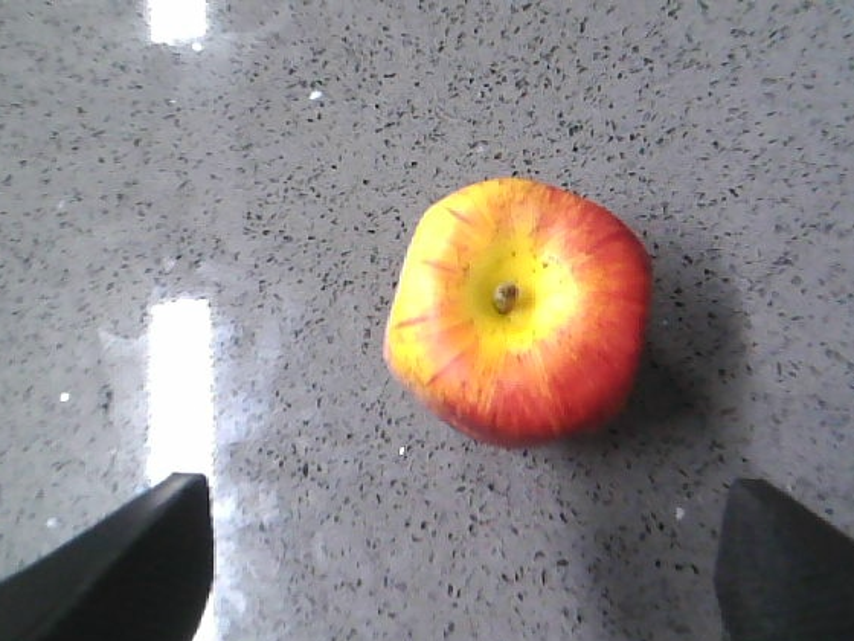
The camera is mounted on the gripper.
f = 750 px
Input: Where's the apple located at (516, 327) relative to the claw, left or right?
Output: Right, no doubt.
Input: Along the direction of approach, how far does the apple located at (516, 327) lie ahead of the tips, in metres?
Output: Still 0.064 m.
